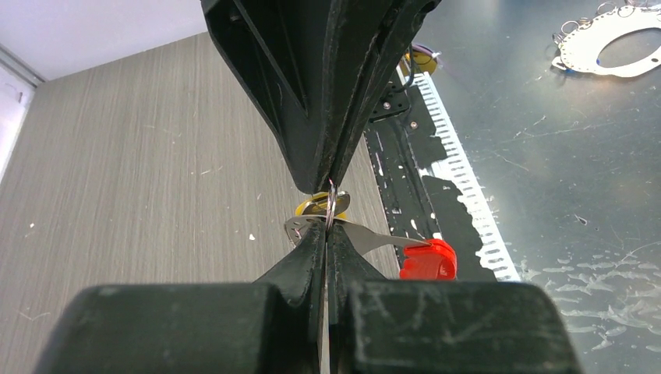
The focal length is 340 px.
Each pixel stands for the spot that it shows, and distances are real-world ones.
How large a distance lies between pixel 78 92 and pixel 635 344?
1024mm

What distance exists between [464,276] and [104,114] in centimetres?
73.1

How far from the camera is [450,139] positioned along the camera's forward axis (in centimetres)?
48.5

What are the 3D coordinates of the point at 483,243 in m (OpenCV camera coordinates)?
(0.187, 0.066, 0.409)

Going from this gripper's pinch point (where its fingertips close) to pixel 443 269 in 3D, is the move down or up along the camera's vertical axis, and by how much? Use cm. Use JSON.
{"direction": "down", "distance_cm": 2.7}

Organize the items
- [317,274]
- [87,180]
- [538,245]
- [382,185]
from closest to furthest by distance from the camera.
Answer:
[317,274] < [538,245] < [382,185] < [87,180]

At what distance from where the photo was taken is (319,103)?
113mm

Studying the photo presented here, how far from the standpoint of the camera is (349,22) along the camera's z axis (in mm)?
85

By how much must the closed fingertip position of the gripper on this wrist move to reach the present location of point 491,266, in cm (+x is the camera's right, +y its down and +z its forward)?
(19.2, 7.3, 24.6)

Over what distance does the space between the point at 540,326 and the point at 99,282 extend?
0.610 metres

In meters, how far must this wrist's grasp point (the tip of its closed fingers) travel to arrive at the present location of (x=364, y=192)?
0.332

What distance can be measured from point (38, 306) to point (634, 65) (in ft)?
3.101

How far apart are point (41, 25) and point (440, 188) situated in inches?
34.17

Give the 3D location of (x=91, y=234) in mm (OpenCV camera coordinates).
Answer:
(-392, 75, 548)

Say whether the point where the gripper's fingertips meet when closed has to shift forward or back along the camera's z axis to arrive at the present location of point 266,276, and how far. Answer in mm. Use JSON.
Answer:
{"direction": "back", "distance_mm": 62}

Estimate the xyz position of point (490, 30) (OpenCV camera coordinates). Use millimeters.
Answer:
(271, -268, 565)

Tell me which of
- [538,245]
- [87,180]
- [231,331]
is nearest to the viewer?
[231,331]

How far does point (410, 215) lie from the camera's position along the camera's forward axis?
446 mm

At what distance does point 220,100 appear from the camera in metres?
0.628

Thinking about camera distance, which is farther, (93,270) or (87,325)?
(93,270)

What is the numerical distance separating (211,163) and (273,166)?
113mm

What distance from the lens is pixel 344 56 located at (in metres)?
0.094

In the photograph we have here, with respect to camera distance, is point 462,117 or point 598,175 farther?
point 462,117

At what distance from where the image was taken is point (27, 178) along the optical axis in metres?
0.644

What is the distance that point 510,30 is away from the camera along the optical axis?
1.823 feet

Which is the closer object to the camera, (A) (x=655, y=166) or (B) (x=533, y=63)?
(A) (x=655, y=166)

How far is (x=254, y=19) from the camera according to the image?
0.351 feet
